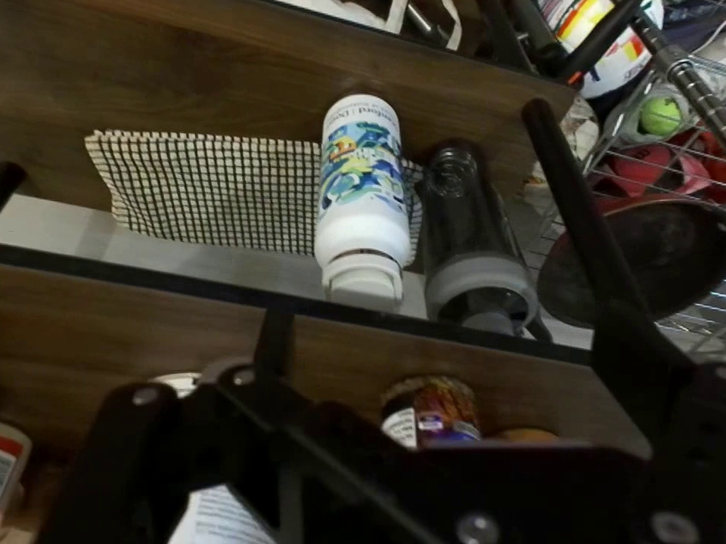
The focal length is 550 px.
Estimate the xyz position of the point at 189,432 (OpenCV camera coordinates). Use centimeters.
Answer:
(-3.5, 3.2, 10.9)

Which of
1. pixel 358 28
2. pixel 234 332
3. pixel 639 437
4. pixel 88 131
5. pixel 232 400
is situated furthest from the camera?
pixel 88 131

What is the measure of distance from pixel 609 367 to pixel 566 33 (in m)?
0.831

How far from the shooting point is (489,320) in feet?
1.477

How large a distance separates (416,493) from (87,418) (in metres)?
0.318

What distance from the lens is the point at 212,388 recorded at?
11.3 centimetres

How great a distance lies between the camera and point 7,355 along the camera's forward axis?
0.936 feet

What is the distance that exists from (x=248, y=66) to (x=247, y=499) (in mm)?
497

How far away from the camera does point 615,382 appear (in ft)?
0.497

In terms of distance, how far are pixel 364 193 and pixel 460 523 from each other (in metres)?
0.381

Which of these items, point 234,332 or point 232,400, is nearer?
point 232,400

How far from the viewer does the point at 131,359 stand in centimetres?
28.9

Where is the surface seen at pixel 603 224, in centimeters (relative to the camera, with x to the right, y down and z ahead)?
(19.9, -3.9, 46.8)

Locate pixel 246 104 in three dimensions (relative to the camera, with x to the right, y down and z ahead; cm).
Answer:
(-11.9, -17.2, 56.5)

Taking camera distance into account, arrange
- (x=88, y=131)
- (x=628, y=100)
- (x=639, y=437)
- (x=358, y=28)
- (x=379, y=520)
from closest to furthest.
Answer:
(x=379, y=520) < (x=639, y=437) < (x=358, y=28) < (x=88, y=131) < (x=628, y=100)

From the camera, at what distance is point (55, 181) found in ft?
2.088

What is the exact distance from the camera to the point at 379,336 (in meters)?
0.278

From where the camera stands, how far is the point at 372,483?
3.14 inches

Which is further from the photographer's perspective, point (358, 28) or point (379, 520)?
point (358, 28)

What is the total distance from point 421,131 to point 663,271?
0.484 m

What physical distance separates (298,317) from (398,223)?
0.631 feet

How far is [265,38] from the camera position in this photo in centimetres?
51.4
